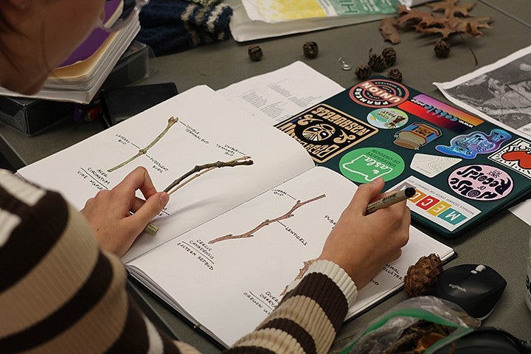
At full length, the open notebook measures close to 0.426 m.
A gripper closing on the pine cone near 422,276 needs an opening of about 0.034 m.
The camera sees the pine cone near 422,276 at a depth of 1.149 m.
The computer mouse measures 0.052 m across.
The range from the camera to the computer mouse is 1.131 m.
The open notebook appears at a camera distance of 1.275 m.
